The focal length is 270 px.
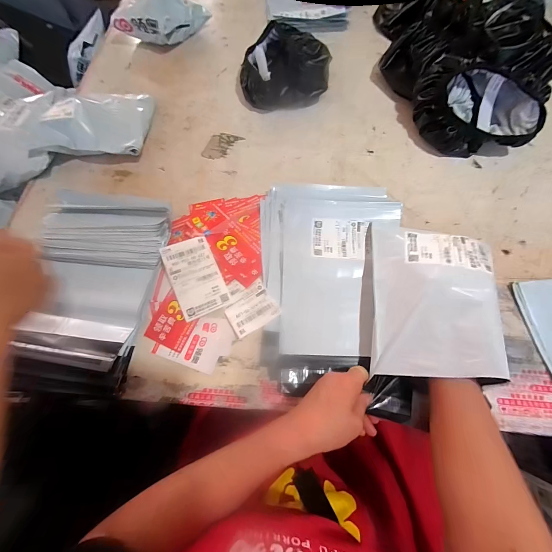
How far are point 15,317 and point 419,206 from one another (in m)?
0.59

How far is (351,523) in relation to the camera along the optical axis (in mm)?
336

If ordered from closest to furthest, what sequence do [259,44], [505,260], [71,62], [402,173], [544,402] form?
[544,402]
[505,260]
[402,173]
[259,44]
[71,62]

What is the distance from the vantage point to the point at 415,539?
1.316 feet

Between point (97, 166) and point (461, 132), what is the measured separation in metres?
0.70

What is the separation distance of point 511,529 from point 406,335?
0.19 m

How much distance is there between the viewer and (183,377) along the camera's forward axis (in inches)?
15.14

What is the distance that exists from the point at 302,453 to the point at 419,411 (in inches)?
6.12

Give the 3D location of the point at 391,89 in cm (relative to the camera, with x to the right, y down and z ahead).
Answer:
(25.4, -41.0, 58.8)

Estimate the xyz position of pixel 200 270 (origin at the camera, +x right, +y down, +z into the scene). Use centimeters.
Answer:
(-12.3, -0.9, 43.3)

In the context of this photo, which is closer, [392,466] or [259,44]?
[392,466]

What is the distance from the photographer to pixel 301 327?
0.41m

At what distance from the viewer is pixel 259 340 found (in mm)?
399

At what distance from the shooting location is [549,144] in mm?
522

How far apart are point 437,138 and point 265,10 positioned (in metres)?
0.59

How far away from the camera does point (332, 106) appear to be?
57.4 centimetres

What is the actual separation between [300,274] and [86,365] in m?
0.31

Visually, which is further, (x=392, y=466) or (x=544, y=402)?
(x=392, y=466)

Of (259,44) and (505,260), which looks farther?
(259,44)

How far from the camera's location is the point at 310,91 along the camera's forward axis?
55.1cm

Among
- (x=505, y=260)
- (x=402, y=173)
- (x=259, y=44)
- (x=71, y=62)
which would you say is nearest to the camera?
(x=505, y=260)

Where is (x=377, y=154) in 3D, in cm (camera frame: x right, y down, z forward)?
(20.3, -24.3, 53.3)

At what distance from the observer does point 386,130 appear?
1.818ft
